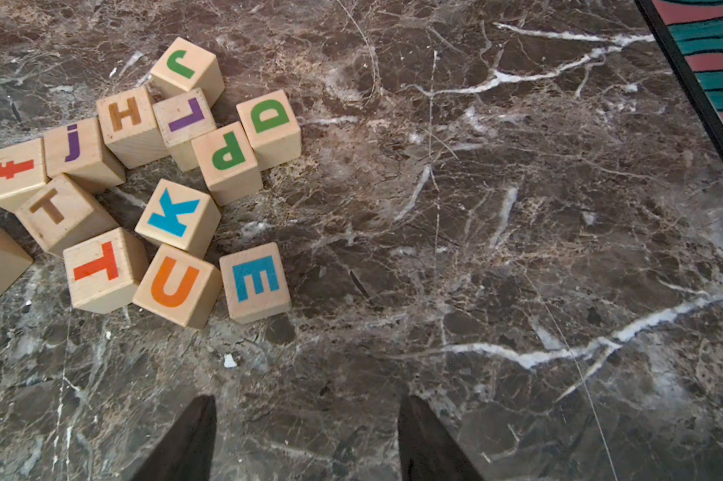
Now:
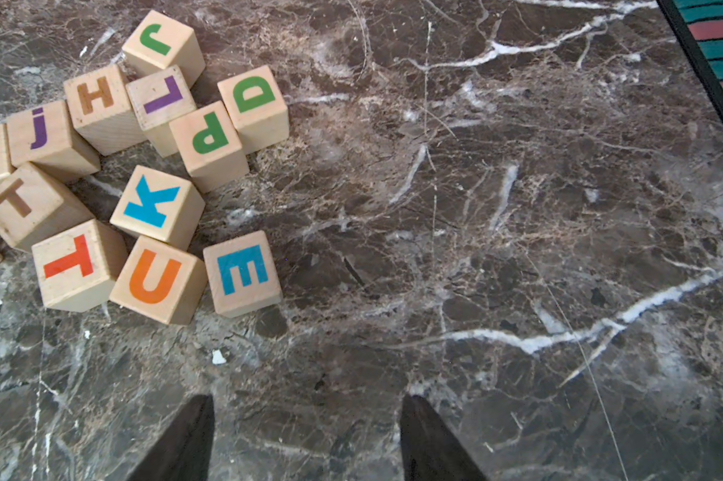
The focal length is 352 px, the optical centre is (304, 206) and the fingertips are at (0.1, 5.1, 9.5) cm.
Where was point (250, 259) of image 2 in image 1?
[263, 268]
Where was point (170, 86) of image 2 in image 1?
[193, 107]
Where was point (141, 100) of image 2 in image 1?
[166, 119]
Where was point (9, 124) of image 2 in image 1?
[46, 139]
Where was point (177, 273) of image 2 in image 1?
[195, 280]
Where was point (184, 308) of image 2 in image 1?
[199, 312]
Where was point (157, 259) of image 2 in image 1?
[177, 265]
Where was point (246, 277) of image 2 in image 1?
[259, 286]
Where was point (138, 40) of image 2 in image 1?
[165, 65]
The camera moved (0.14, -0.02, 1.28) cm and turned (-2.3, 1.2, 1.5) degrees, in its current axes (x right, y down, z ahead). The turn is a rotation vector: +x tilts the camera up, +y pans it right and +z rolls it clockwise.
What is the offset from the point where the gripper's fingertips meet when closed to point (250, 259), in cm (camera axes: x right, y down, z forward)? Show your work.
In image 1: (263, 268)
Lens distortion: small
Corrected for the turn = (263, 268) rotated by (2.3, -1.2, -1.5) degrees = (257, 255)
Disparity in x = 257 - 250 = 7 px, too small to triangulate
Depth by eye ≈ 16.0 cm
Right of the camera ≈ -2.4 cm
Down from the camera ≈ 2.2 cm
From the fingertips = (right, down, depth) - fingertips = (-2.4, 2.2, 16.0) - (0.1, 5.1, 9.5) = (-2.5, -2.9, 6.5) cm
Would closing now pinch that exact spot? no
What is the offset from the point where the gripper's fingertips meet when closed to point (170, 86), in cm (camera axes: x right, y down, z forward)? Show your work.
In image 1: (193, 107)
Lens distortion: small, but non-square pixels can throw off triangulation
Depth by eye ≈ 18.7 cm
Right of the camera ≈ -7.2 cm
Down from the camera ≈ -6.0 cm
From the fingertips = (right, down, depth) - fingertips = (-7.2, -6.0, 18.7) - (0.1, 5.1, 9.5) = (-7.3, -11.1, 9.2) cm
Would closing now pinch that exact spot? no
